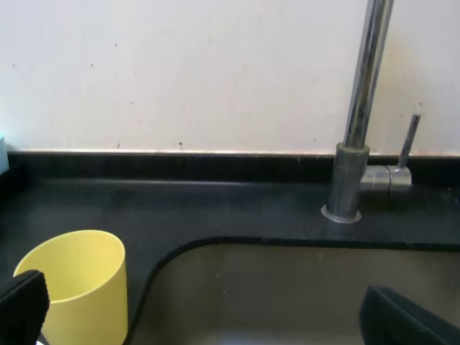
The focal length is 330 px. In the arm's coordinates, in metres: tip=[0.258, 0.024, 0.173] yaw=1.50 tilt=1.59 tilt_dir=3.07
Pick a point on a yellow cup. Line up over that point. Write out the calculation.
Yellow cup: pixel (78, 258)
Spot straight below the gripper: below the image
Gap right in the image ≈ -0.113 m
Gap up in the image ≈ 0.136 m
Image right, in the arm's axes = (cos(yaw), sin(yaw)) = (cos(1.50), sin(1.50)) = (0.071, 0.997)
Image up, in the arm's axes = (-sin(yaw), cos(yaw)) = (-0.997, 0.071)
Move = gap right × image right + gap up × image up = -0.113 × (0.071, 0.997) + 0.136 × (-0.997, 0.071) = (-0.144, -0.103) m
Target = tip + move = (0.258, 0.024) + (-0.144, -0.103) = (0.114, -0.079) m
Length of the move = √((-0.144)² + (-0.103)²) = 0.177 m
Lined up before the move (within 0.02 m)? 0.177 ≥ 0.02, so no
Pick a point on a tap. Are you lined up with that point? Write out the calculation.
Tap: pixel (356, 176)
Spot straight below the gripper: below the image
Gap right in the image ≈ 0.165 m
Gap up in the image ≈ 0.271 m
Image right, in the arm's axes = (cos(yaw), sin(yaw)) = (cos(1.50), sin(1.50)) = (0.071, 0.997)
Image up, in the arm's axes = (-sin(yaw), cos(yaw)) = (-0.997, 0.071)
Move = gap right × image right + gap up × image up = 0.165 × (0.071, 0.997) + 0.271 × (-0.997, 0.071) = (-0.258, 0.184) m
Target = tip + move = (0.258, 0.024) + (-0.258, 0.184) = (0.000, 0.208) m
Length of the move = √((-0.258)² + 0.184²) = 0.317 m
Lined up (within 0.02 m)? 0.317 ≥ 0.02, so no
